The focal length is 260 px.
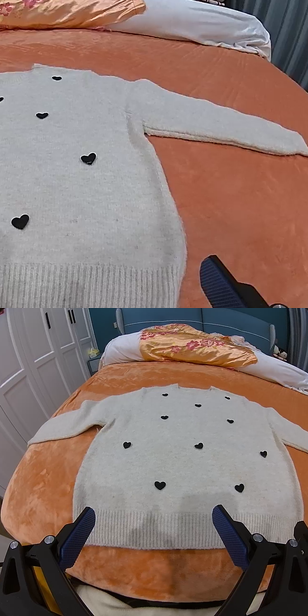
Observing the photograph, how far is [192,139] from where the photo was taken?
0.43 meters

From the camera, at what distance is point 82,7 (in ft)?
2.63

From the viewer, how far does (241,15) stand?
110.8 centimetres

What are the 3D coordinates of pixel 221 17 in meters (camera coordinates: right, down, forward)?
(0.338, -0.618, 1.020)

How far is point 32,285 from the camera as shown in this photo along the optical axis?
19.3 centimetres

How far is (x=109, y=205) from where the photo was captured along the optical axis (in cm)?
28.3

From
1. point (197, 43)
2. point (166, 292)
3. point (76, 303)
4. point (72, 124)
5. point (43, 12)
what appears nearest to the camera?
point (76, 303)

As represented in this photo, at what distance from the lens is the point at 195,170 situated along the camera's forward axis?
37.9cm

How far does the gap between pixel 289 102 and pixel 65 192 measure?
0.79 metres

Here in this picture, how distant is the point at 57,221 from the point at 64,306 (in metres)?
0.09

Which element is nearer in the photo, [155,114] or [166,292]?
[166,292]

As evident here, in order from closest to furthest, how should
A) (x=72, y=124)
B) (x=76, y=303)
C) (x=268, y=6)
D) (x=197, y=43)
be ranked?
1. (x=76, y=303)
2. (x=72, y=124)
3. (x=197, y=43)
4. (x=268, y=6)

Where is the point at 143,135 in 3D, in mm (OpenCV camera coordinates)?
(-16, -28, 383)

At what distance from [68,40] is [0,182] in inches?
24.41

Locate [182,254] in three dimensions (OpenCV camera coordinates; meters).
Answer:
(0.034, 0.103, 0.252)

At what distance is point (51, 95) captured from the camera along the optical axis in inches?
17.31

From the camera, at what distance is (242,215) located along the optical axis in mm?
334

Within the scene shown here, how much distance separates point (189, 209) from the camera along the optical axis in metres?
0.32

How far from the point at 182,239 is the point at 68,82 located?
385 mm

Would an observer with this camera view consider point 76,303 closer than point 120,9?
Yes

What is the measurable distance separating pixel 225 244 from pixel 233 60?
33.28 inches

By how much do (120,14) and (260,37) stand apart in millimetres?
762

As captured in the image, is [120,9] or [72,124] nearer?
[72,124]
